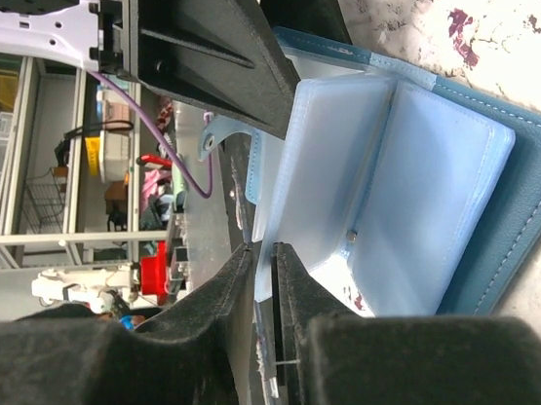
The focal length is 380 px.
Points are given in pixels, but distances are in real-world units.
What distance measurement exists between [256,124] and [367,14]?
89 millimetres

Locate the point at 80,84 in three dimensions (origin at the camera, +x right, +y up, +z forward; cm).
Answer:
(-124.4, 77.6, 251.4)

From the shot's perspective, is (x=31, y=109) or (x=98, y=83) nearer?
(x=31, y=109)

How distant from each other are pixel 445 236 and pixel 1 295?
110.13 inches

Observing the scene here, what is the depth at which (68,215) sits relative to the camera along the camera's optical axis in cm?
205.4

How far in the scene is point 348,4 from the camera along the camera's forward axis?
206mm

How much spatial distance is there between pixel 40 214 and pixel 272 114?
2.52 meters

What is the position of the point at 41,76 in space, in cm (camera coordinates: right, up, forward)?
(-154.2, 85.0, 258.4)

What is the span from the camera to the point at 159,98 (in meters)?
3.06

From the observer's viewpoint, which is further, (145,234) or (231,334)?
(145,234)

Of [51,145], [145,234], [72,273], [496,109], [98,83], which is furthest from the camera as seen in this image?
[98,83]

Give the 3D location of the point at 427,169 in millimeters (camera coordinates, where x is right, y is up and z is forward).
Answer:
(56, 12, 135)

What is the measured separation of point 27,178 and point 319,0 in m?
2.50

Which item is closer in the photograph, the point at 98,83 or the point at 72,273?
the point at 72,273

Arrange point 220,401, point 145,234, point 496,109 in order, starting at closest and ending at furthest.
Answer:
point 220,401 → point 496,109 → point 145,234

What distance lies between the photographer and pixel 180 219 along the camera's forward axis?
2.978 feet

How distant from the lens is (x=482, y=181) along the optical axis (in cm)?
11.2

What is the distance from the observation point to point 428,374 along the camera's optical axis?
0.03m

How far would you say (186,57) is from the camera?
0.17 metres

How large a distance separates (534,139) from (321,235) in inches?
3.63

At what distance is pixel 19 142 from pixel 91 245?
70.4cm

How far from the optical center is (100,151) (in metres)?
2.27

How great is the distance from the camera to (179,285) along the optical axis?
1.01 metres
